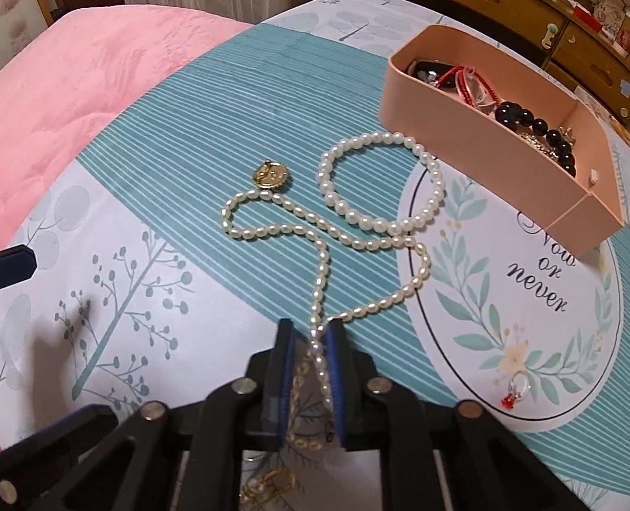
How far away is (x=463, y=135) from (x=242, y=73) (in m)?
0.173

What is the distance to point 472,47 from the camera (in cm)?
18.2

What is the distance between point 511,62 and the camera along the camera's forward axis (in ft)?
0.562

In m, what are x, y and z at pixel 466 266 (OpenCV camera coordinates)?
(0.080, 0.006, 0.144)

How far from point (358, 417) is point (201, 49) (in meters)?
0.589

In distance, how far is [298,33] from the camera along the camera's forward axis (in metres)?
0.233

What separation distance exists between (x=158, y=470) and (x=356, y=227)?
0.440 ft

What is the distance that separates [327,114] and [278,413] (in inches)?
6.94

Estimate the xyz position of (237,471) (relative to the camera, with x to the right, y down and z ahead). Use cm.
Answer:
(-1.8, 5.1, 5.5)

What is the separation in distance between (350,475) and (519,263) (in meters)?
0.145

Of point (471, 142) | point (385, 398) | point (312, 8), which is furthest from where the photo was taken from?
point (312, 8)

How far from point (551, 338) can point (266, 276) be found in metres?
0.165

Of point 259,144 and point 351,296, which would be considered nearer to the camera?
point 351,296

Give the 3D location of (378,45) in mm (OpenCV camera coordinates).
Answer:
(62, -200, 228)

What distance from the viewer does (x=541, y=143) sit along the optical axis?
181 millimetres

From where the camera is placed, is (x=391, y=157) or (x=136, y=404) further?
(x=391, y=157)

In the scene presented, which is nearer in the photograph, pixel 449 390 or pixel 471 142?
pixel 449 390

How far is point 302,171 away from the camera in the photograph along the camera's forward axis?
0.164 metres

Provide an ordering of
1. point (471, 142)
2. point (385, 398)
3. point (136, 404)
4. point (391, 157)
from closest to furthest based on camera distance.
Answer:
point (385, 398) → point (136, 404) → point (471, 142) → point (391, 157)

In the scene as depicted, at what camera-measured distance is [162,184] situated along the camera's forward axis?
16.0 cm

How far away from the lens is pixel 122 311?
130mm

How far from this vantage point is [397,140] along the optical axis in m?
0.171

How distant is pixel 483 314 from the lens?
0.440ft
